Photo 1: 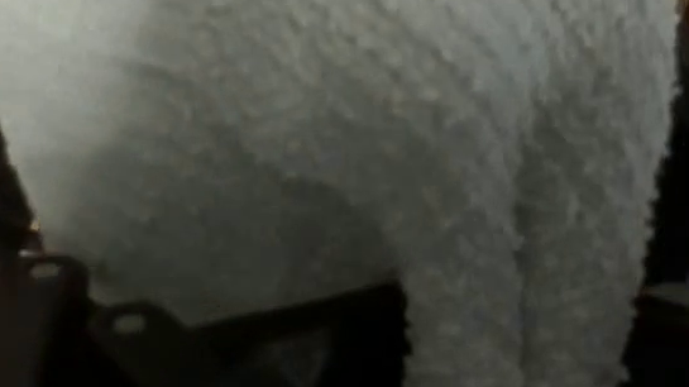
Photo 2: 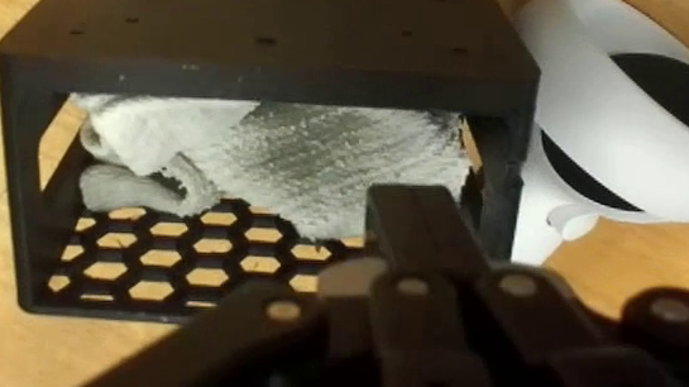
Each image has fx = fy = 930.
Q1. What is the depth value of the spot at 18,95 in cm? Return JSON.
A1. {"value_cm": 22.3}

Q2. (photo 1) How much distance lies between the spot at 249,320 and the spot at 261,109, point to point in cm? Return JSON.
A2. {"value_cm": 3.1}

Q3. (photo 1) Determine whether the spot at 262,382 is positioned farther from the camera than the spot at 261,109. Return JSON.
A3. {"value": false}

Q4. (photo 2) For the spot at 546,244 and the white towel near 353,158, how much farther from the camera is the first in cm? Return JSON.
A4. {"value_cm": 9.3}

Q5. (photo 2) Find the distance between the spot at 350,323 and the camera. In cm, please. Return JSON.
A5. {"value_cm": 13.0}

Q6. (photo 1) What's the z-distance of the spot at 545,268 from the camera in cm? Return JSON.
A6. {"value_cm": 13.8}

